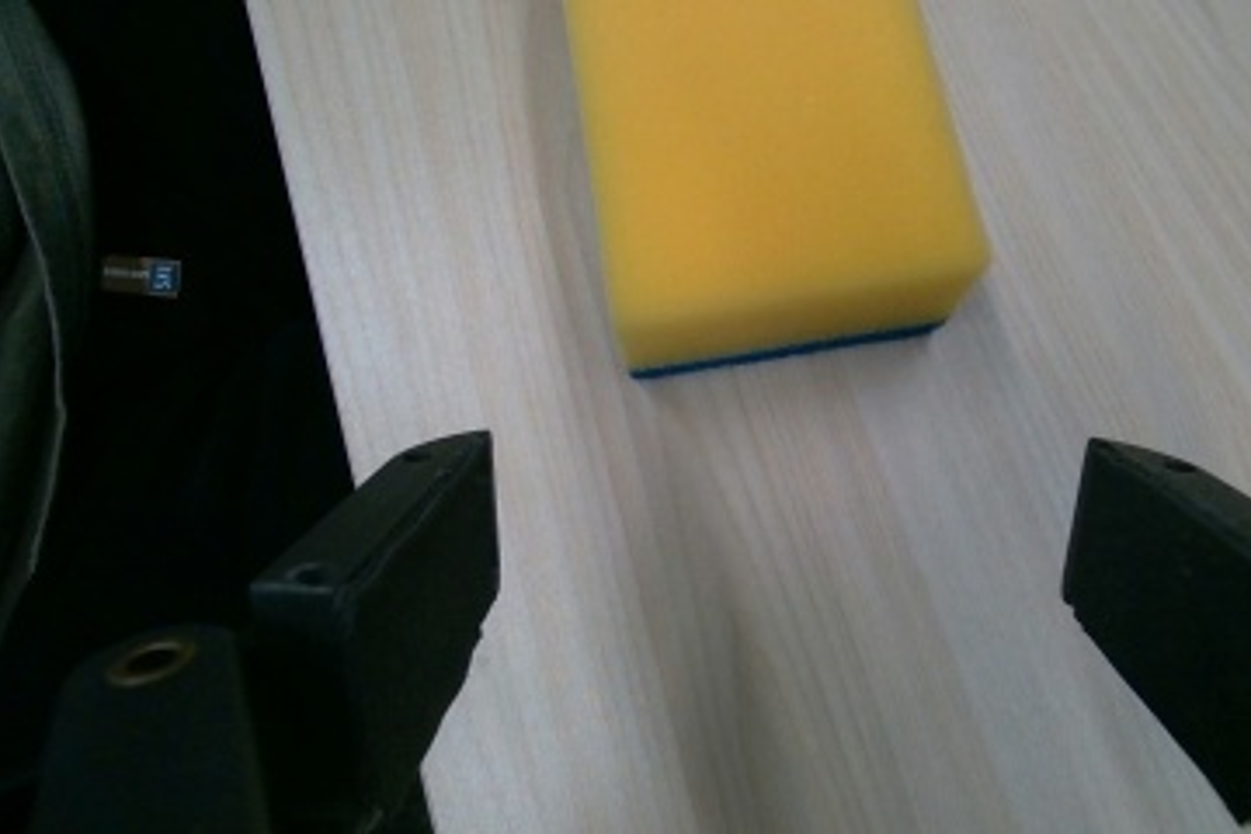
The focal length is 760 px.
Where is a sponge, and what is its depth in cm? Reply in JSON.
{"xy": [787, 217], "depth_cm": 13.4}
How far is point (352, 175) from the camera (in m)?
0.17
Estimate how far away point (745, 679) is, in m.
0.15
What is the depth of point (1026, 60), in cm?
18.2
